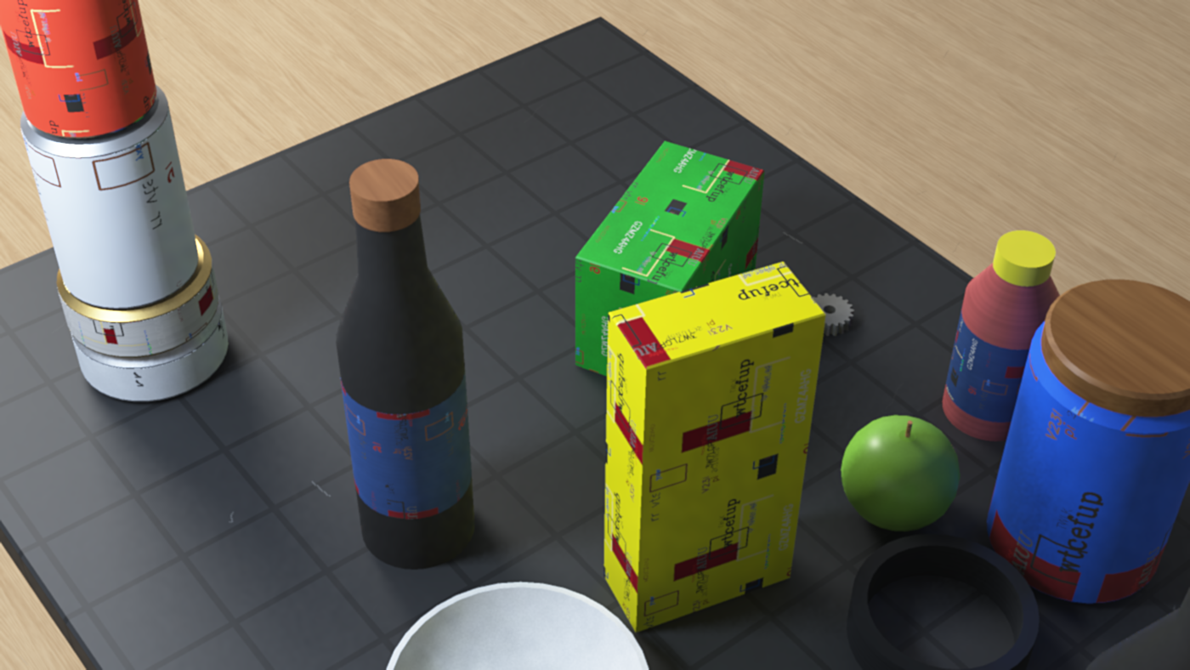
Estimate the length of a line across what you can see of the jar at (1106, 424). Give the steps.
Physical size ≈ 16.6 cm
Endpoints: (1062, 599), (1143, 282)
Size in the image = sqrt((1143 - 1062)^2 + (599 - 282)^2) = 327 px
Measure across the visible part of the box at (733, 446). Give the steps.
Physical size ≈ 9.6 cm
Endpoints: (606, 445), (806, 448)
Size in the image = sqrt((806 - 606)^2 + (448 - 445)^2) = 200 px
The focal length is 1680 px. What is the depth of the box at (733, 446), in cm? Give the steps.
Depth = focal length * physical size / size in the image = 1680 * 9.6 / 200 = 80.6 cm
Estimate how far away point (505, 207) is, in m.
1.09
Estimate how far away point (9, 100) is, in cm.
242.8
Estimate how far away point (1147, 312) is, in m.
0.79
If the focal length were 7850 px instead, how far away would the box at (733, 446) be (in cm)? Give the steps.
Depth = focal length * physical size / size in the image = 7850 * 9.6 / 200 = 376.8 cm
